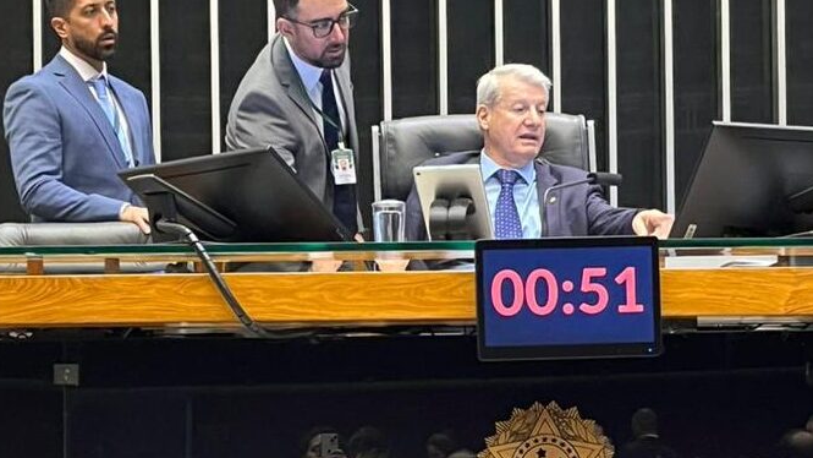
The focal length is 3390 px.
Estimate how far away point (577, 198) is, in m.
7.305
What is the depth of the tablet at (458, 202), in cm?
568.0
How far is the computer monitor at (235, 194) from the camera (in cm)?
454.3
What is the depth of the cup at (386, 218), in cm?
515.6
